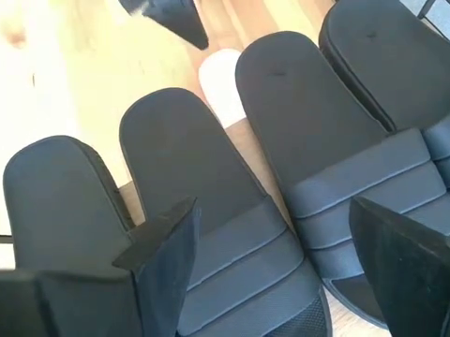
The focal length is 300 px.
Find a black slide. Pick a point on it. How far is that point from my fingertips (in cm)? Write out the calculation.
Where the fingertips would meet: at (276, 218), depth ≈ 10.9 cm
Black slide: at (331, 148), depth ≈ 21.0 cm
Ahead = object depth - fingertip depth = 21.0 - 10.9 = 10.1 cm
Right of the fingertips ≈ 4.8 cm
Down from the fingertips ≈ -3.2 cm
Distance = sqrt(ahead^2 + right^2 + down^2) = sqrt(10.1^2 + 4.8^2 + (-3.2)^2) = 11.6 cm
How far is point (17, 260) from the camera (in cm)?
20.9
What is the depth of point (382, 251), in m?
0.083
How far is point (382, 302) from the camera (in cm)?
8.5
